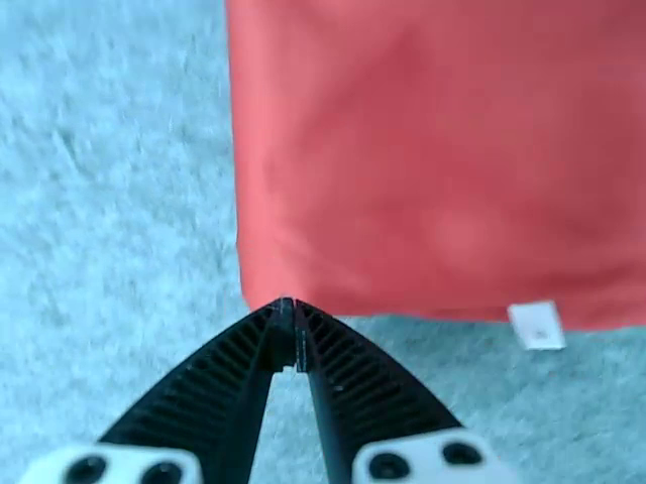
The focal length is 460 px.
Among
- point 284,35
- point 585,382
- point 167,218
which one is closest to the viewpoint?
point 284,35

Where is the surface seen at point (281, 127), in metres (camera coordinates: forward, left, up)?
(0.154, 0.010, 0.036)

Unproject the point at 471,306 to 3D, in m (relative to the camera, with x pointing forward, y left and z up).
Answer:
(0.174, -0.061, -0.026)

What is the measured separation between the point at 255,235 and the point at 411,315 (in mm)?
73

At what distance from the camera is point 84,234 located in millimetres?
174

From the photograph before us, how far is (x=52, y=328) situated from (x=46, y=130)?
0.083 meters

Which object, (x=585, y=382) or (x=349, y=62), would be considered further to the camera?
(x=585, y=382)

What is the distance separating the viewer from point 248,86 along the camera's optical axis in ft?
0.495

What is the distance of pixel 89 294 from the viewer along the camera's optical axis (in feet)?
0.606

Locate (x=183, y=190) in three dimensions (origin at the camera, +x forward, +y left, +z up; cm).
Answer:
(16.8, 4.6, 1.7)

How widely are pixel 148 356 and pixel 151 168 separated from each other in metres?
0.083

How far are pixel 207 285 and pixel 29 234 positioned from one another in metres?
0.069

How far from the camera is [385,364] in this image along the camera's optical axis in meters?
0.100

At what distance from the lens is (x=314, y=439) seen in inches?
8.57

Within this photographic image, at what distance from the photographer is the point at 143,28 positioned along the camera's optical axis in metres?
0.148

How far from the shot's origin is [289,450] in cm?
22.1

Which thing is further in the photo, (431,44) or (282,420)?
(282,420)

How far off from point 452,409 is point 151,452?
168 millimetres

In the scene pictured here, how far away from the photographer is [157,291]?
0.185m

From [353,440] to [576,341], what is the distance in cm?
15.4

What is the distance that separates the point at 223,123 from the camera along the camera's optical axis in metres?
0.159

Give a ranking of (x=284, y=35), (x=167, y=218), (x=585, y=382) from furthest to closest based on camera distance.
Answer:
(x=585, y=382) > (x=167, y=218) > (x=284, y=35)

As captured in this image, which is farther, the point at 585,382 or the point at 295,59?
the point at 585,382
